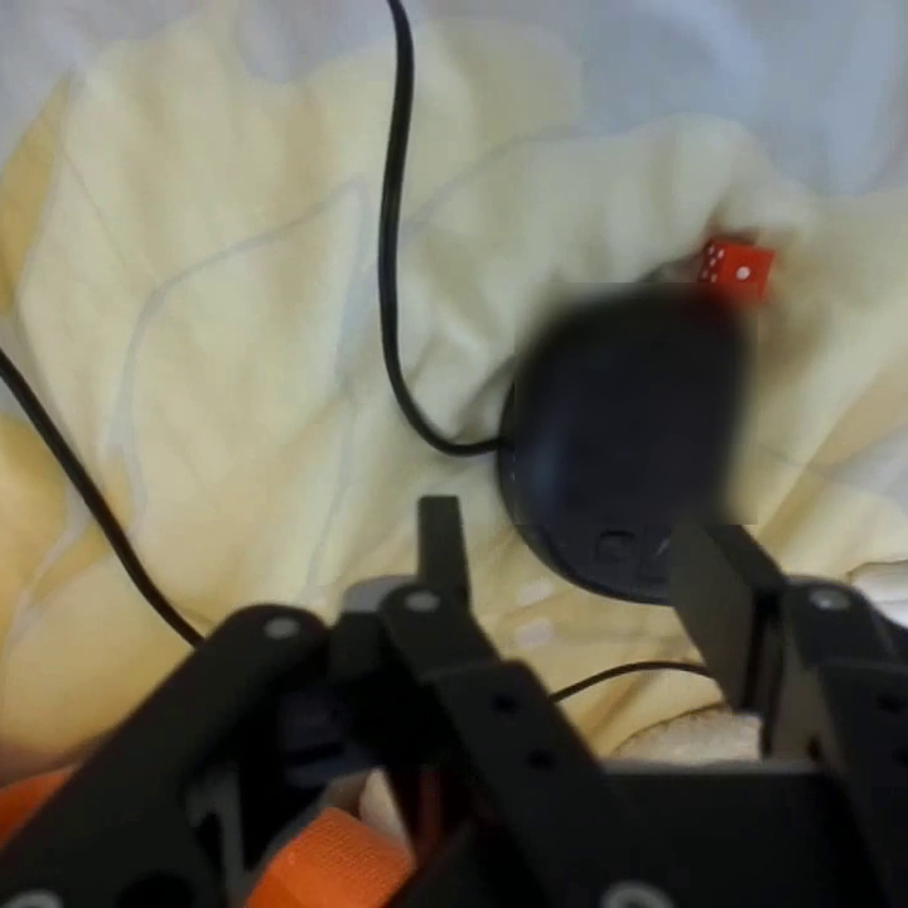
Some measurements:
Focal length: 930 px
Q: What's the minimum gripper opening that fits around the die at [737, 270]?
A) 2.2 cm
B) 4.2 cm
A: A
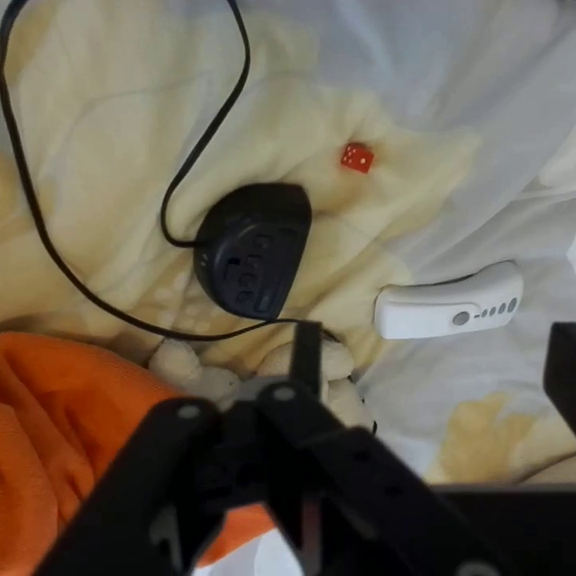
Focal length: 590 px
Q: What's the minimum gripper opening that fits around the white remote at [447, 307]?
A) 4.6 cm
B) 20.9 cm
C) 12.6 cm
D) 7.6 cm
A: A
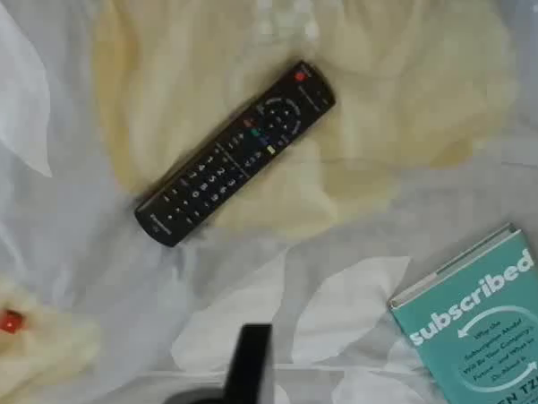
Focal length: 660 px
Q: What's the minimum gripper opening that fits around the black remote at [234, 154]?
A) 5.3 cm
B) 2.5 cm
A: A
